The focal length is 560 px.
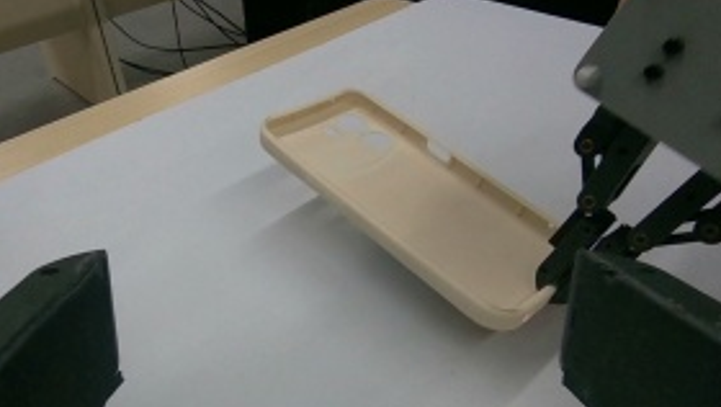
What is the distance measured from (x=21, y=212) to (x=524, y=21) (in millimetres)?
487

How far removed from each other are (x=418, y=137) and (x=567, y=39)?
0.955ft

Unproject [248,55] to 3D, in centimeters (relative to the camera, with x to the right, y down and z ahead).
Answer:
(-11.9, -15.5, 58.7)

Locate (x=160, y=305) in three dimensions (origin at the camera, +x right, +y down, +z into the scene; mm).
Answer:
(-104, 53, 278)

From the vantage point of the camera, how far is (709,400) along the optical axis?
0.072m

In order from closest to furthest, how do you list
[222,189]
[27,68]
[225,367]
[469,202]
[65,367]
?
1. [65,367]
2. [225,367]
3. [469,202]
4. [222,189]
5. [27,68]

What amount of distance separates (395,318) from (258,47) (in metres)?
0.415

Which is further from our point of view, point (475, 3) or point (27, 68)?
point (27, 68)

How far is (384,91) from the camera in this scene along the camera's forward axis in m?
0.471

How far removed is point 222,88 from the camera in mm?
481

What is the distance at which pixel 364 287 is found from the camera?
0.966 ft

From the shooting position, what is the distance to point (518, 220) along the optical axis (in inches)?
11.66

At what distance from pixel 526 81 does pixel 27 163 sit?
16.25 inches

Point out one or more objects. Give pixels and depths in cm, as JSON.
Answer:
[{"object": "case", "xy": [408, 194], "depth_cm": 30.3}]

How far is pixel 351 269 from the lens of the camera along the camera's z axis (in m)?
0.305

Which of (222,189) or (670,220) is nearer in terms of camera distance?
(670,220)

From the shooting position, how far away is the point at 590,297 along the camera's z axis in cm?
9.3

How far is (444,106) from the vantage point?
45.1cm
